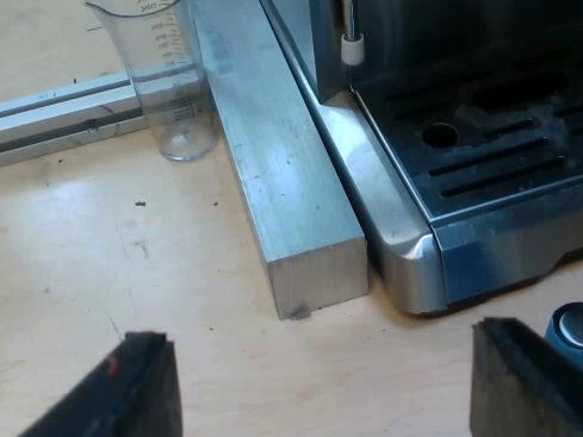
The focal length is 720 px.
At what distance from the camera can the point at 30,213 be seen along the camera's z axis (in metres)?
0.456

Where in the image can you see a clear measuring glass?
(159, 61)

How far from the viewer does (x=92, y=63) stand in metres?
0.553

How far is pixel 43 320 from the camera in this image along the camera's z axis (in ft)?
1.316

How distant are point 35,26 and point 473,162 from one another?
1.300 ft

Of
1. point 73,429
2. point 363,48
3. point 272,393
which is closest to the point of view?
point 73,429

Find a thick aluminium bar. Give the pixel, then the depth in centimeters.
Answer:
[261,144], 40.1 centimeters

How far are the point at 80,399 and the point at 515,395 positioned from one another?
5.7 centimetres

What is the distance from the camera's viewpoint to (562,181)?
35.5 centimetres

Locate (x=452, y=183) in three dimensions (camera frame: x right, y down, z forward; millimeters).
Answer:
(81, -17, 362)

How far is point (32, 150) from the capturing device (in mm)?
487

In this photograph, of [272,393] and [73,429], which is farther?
[272,393]

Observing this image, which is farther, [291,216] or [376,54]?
[376,54]

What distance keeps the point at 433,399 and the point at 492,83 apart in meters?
0.180

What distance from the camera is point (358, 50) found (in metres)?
0.393

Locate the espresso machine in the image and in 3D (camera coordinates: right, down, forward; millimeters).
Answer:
[475, 95], at (102, -69, 403)

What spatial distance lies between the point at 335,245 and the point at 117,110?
206mm

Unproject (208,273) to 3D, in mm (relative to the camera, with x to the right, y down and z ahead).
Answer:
(-47, 31, 410)

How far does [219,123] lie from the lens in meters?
0.434

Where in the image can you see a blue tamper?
(580, 335)

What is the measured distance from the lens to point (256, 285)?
1.315 ft
